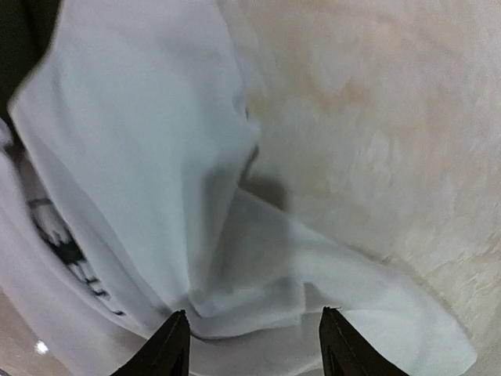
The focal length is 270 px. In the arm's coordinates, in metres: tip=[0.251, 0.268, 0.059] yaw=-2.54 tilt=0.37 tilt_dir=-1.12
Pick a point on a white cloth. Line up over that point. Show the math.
White cloth: pixel (139, 140)
Going straight down, the gripper lands at: (249, 284)
Gap right in the picture ≈ -0.052 m
Gap up in the picture ≈ 0.074 m
Picture right, in the arm's axes = (cos(yaw), sin(yaw)) = (cos(-2.54), sin(-2.54)) = (-0.824, -0.566)
Picture up, in the arm's axes = (-sin(yaw), cos(yaw)) = (0.566, -0.824)
Move = gap right × picture right + gap up × picture up = -0.052 × (-0.824, -0.566) + 0.074 × (0.566, -0.824) = (0.085, -0.032) m
Goal = tip + move = (0.251, 0.268) + (0.085, -0.032) = (0.336, 0.236) m
Distance to move = √(0.085² + (-0.032)²) = 0.091 m
Lined up before moving (within 0.02 m)? 0.091 ≥ 0.02, so no
